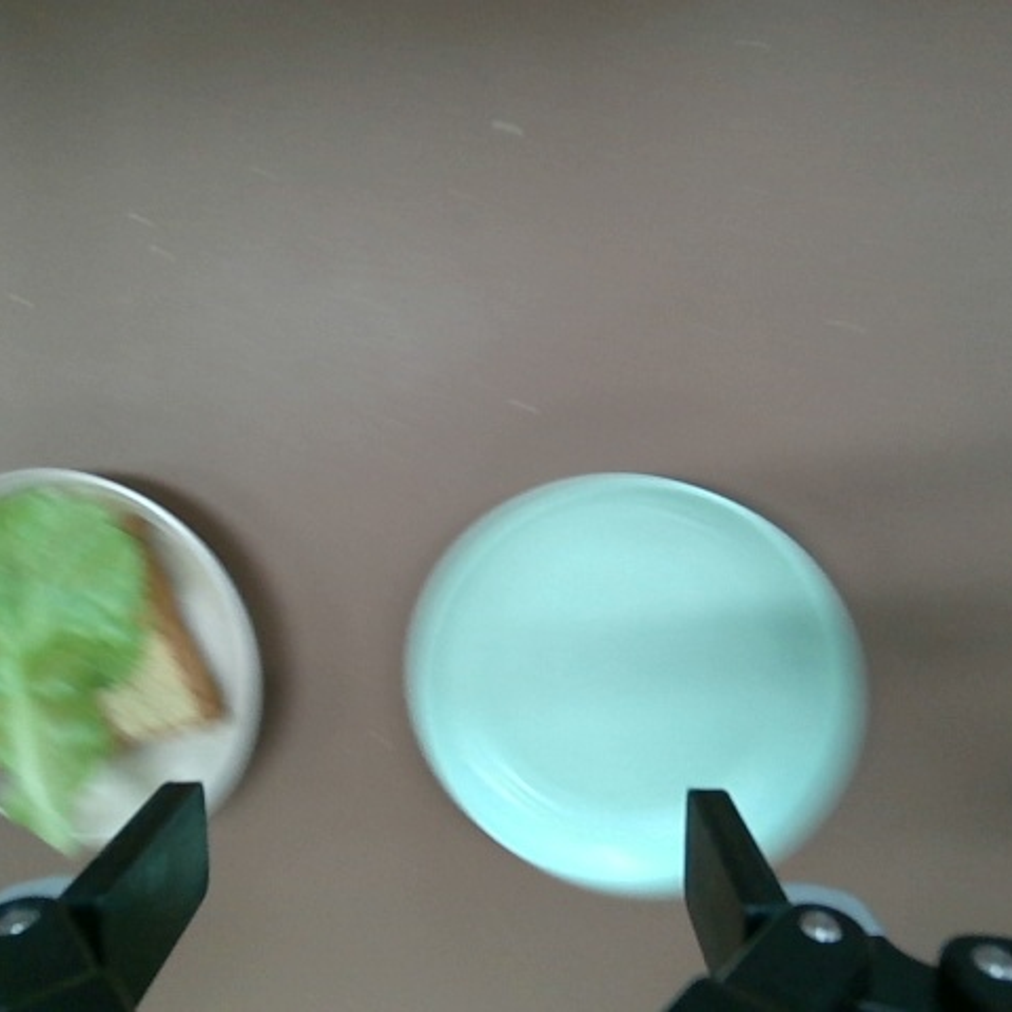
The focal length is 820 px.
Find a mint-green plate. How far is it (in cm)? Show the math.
Pixel: (641, 675)
Endpoints: (544, 869), (728, 501)
Size in pixels = sqrt((728 - 544)^2 + (869 - 501)^2) = 411 px
True size ≈ 19.8 cm
Distance = focal length * true size / size in pixels = 820 * 19.8 / 411 = 39.5 cm
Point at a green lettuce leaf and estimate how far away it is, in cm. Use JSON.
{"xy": [28, 612], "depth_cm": 39.6}
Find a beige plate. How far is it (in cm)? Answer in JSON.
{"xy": [218, 633], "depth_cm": 41.5}
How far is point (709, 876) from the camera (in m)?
0.130
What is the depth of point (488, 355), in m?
0.385
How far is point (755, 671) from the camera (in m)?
0.381
